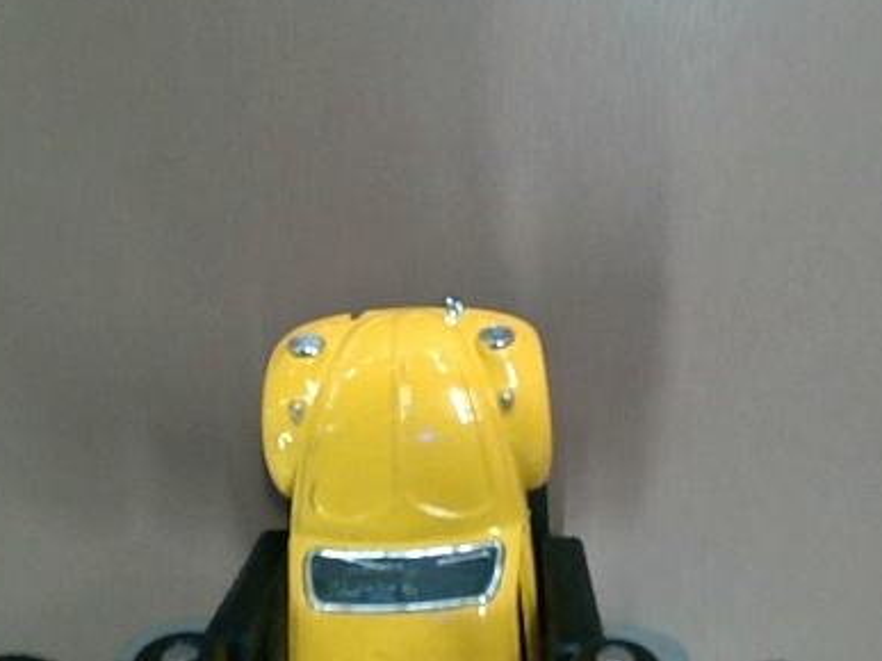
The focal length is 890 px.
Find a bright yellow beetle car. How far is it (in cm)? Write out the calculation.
Pixel: (404, 418)
Edges: (290, 555), (532, 555)
Span in the image = 532 - 290 = 242 px
True span ≈ 3.5 cm
Distance = focal length * true span / span in the image = 890 * 3.5 / 242 = 12.9 cm
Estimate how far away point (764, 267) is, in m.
0.16
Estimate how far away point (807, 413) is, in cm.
16.3
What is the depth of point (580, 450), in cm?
16.1
